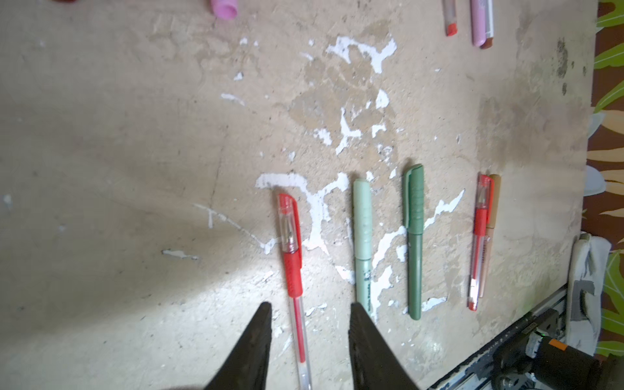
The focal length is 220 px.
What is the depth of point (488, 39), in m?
0.229
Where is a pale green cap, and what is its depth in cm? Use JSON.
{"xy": [362, 216], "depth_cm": 16.4}
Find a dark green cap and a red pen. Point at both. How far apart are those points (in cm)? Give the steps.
Dark green cap: at (414, 199), depth ≈ 19.1 cm
Red pen: at (293, 276), depth ≈ 14.3 cm
Offset in the image plane ≈ 11.2 cm
Depth offset = 19.1 - 14.3 = 4.8 cm
Total distance = √(offset in the image plane² + depth offset²) = √(11.2² + 4.8²) = 12.2 cm
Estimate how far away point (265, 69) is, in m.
0.136
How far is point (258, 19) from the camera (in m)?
0.132
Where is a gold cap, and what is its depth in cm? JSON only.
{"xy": [495, 199], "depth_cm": 25.1}
